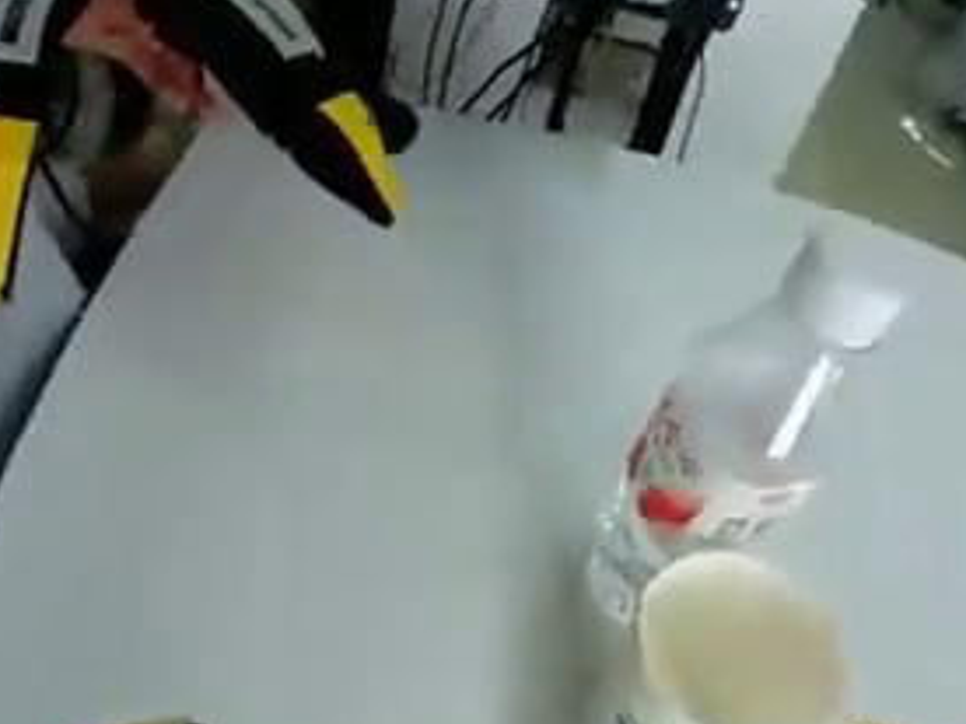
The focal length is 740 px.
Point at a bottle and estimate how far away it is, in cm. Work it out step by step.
Location: (715, 473)
Edges: (666, 395), (813, 485)
Apparent span = √((813 − 666)² + (485 − 395)²) = 172 px
True span ≈ 5.5 cm
Distance from the camera = focal length × true span ÷ apparent span = 740 × 5.5 ÷ 172 = 23.7 cm
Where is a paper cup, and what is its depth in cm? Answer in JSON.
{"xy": [733, 676], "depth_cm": 20.8}
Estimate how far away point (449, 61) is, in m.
1.76
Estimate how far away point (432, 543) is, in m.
0.31
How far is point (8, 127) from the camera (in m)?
0.15
